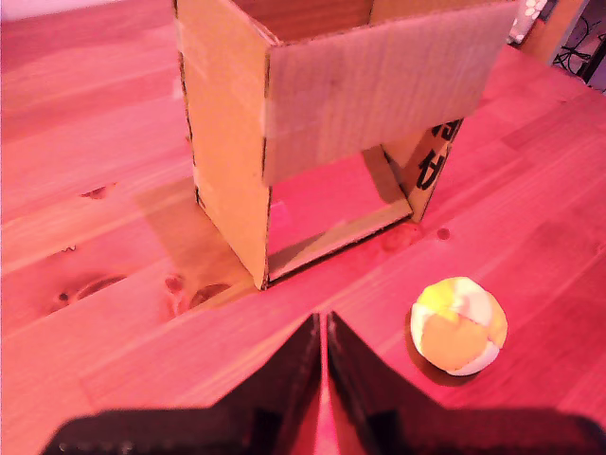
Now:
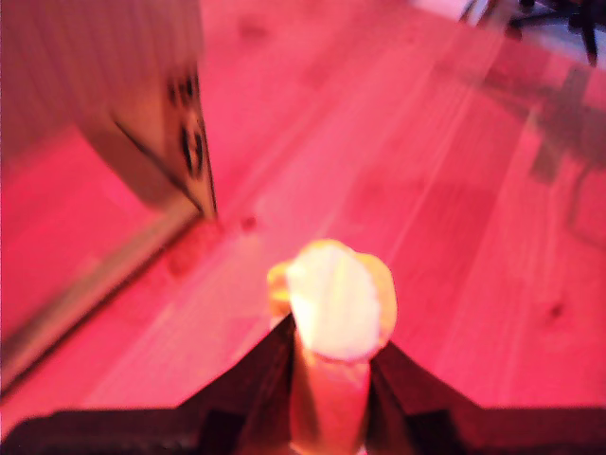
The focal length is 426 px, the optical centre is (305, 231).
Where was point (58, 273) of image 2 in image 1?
[321, 221]
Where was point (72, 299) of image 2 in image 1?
[325, 240]
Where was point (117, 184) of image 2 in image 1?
[367, 177]
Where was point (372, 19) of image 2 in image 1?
[580, 105]
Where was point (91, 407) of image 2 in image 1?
[320, 310]
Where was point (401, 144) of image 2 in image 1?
[584, 213]
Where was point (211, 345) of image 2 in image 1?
[403, 304]
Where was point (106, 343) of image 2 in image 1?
[334, 277]
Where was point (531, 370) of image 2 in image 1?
out of view
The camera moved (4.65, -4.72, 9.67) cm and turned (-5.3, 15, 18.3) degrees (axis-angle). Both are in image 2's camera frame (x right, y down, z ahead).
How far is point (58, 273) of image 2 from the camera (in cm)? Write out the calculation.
Same point in image 1: (321, 221)
Lens distortion: small
Corrected for the turn = (321, 221) rotated by (5.3, -15, -18.3) degrees = (199, 195)
Disparity in x = 199 − 58 = 141 px
Pixels from centre = 199 − 305 = -106 px
Depth = (focal length × move right − pixels from centre × move ahead) / disparity = (426 × 4.65 − (-106) × 9.67) / 141 = (1980.9 − (-1025.02)) / 141 = 3005.92 / 141 = 21.3 cm
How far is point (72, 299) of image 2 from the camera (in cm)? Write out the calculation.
Same point in image 1: (325, 240)
Lens distortion: small
Corrected for the turn = (325, 240) rotated by (5.3, -15, -18.3) degrees = (209, 212)
Disparity in x = 209 − 72 = 137 px
Pixels from centre = 209 − 305 = -96 px
Depth = (focal length × move right − pixels from centre × move ahead) / disparity = (426 × 4.65 − (-96) × 9.67) / 137 = (1980.9 − (-928.32)) / 137 = 2909.22 / 137 = 21.2 cm
